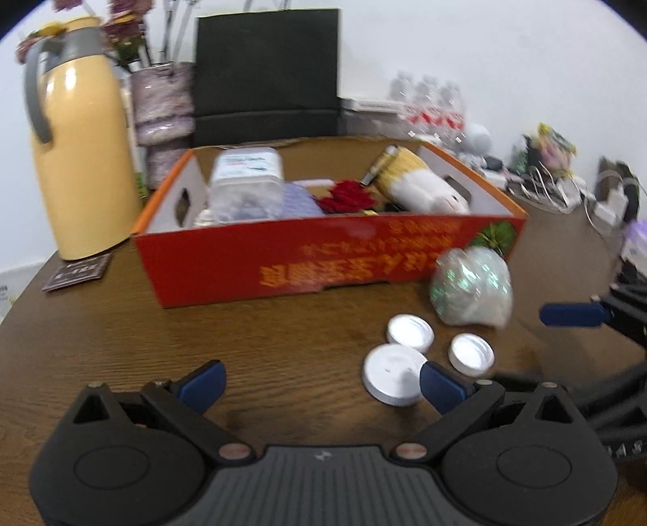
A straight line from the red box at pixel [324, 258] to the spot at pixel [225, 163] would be 5.2 inches long.
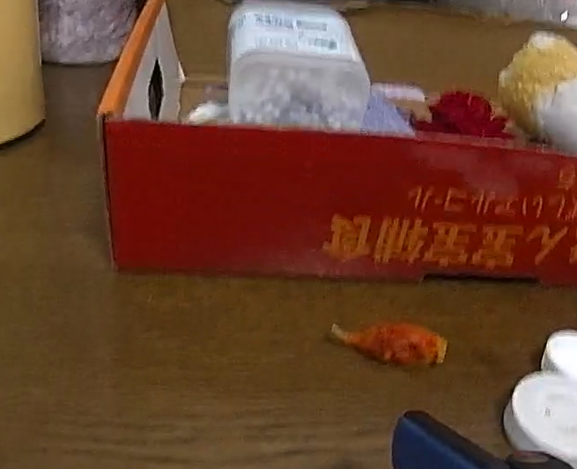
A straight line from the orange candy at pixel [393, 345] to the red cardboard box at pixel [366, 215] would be 2.1 inches long.
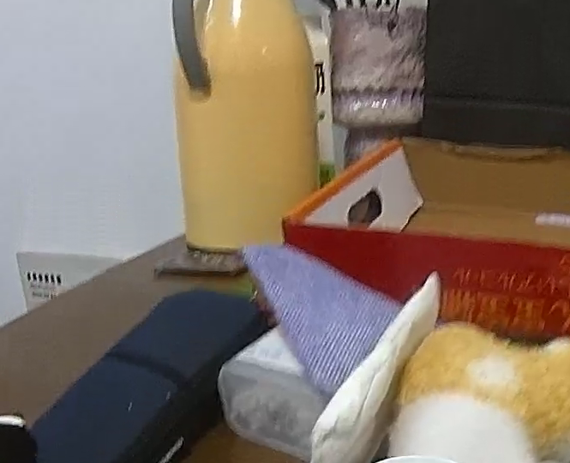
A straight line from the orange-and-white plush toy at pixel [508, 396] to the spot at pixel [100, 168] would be 41.8 inches long.
